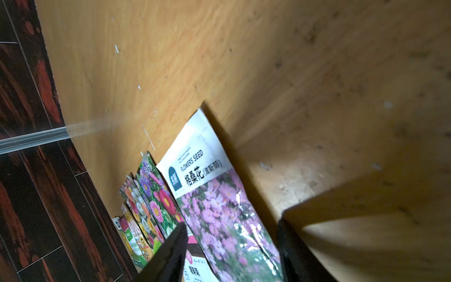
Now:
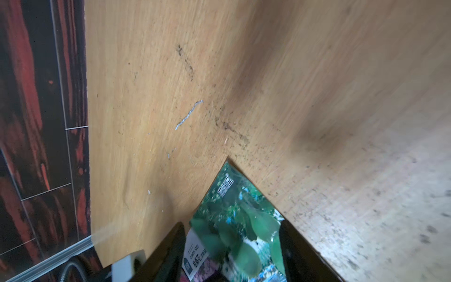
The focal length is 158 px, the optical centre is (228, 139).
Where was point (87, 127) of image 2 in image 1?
out of view
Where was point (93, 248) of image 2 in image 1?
[69, 140]
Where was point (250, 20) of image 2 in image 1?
out of view
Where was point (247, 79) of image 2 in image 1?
out of view
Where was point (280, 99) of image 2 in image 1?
out of view
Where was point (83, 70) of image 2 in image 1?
out of view
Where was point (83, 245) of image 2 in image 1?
[58, 134]
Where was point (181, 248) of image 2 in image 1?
on the gripper
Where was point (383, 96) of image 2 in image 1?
out of view
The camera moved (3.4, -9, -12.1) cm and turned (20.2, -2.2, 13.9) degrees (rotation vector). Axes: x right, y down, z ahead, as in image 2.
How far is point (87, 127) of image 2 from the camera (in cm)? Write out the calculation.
In image 1: out of view, so can't triangulate
Depth ~ 49.6 cm
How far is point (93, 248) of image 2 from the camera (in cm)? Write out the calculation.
In image 1: (69, 140)
Lens distortion: small, but non-square pixels can throw off triangulation
Depth ~ 81.8 cm
